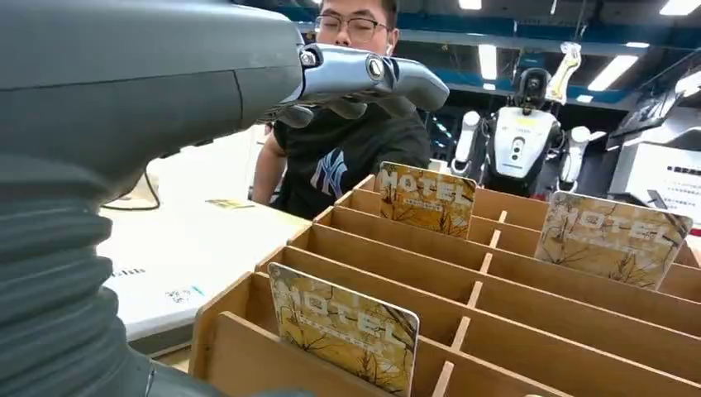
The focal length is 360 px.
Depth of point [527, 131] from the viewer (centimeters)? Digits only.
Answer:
163
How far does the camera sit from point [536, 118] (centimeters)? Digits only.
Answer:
163
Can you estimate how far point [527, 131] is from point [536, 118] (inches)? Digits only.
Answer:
3
